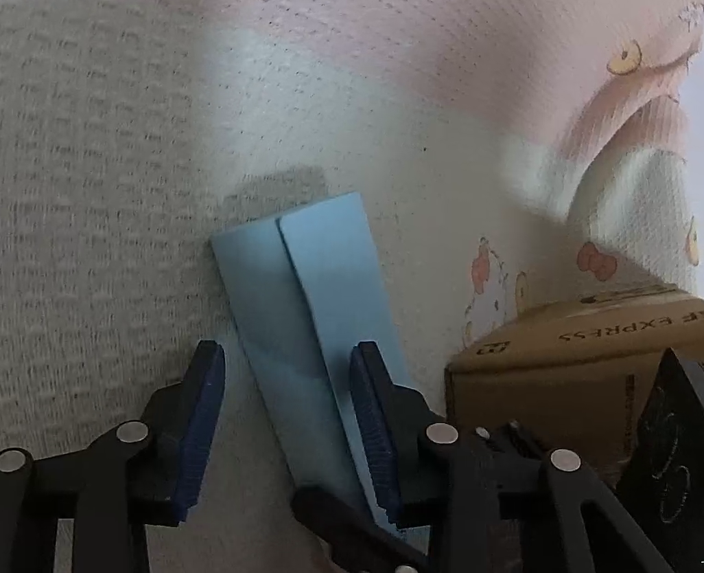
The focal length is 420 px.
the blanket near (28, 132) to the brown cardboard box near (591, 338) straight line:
28.0 centimetres
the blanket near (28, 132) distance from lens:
7.6 centimetres
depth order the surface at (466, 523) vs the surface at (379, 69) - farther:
the surface at (379, 69)
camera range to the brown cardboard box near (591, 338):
22.6 centimetres
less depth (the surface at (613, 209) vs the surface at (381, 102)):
the surface at (381, 102)
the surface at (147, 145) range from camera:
10.7 centimetres
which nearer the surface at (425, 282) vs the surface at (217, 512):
the surface at (217, 512)
